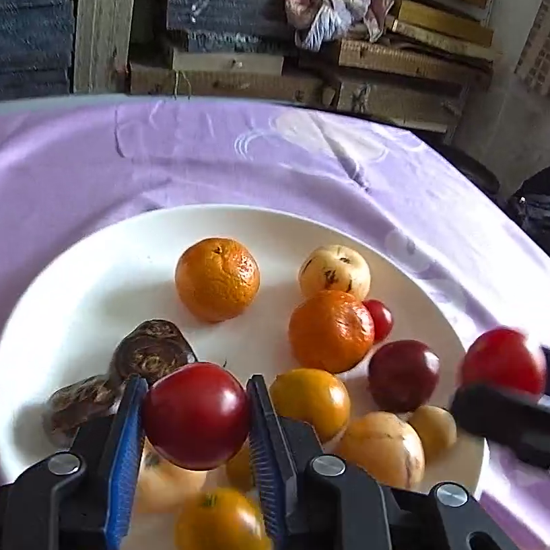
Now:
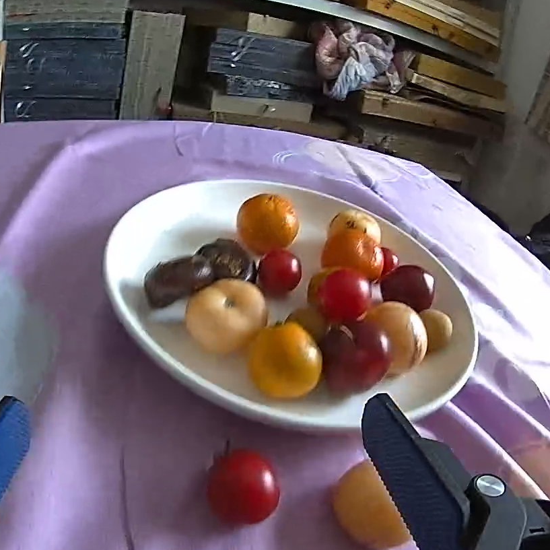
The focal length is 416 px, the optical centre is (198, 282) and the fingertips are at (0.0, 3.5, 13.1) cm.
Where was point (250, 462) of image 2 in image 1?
out of view
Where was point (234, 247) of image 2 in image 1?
[167, 336]
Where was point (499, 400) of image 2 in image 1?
[503, 507]
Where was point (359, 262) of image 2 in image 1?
[340, 342]
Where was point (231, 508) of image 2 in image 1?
out of view
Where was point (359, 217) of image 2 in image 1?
[341, 260]
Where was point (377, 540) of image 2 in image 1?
out of view
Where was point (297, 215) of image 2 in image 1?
[257, 263]
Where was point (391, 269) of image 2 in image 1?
[383, 337]
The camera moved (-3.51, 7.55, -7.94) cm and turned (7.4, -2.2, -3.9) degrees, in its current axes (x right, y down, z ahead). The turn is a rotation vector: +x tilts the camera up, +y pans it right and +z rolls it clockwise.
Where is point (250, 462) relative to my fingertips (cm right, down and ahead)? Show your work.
In image 1: out of view, so can't triangulate
Depth ≈ 16.2 cm
Right of the camera ≈ 2.2 cm
Down from the camera ≈ 7.5 cm
Offset = (right, down, depth) - fingertips = (2.2, 7.5, 16.2) - (0.0, 3.5, 13.1) = (2.2, 4.0, 3.1) cm
Between the fingers? no
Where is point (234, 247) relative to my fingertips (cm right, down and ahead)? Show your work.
In image 1: (167, 336)
Lens distortion: small
Corrected for the turn = (167, 336) rotated by (-7.4, 2.2, 3.9) degrees = (177, 390)
Shift in y = 390 - 247 = 143 px
Pixels from centre = 390 - 282 = 108 px
Depth = (focal length × move down - pixels from centre × move ahead) / shift = (416 × 7.55 - 108 × (-7.94)) / 143 = (3140.8 - (-857.52)) / 143 = 3998.32 / 143 = 28.0 cm
Right of the camera = (x - centre x) × depth / focal length = (234 - 198) × 28.0 / 416 = 2.4 cm
Down from the camera = (y - centre y) × depth / focal length = (247 - 282) × 28.0 / 416 = -2.4 cm
Offset = (right, down, depth) - fingertips = (2.4, -2.4, 28.0) - (0.0, 3.5, 13.1) = (2.4, -5.9, 14.9) cm
Between the fingers? no
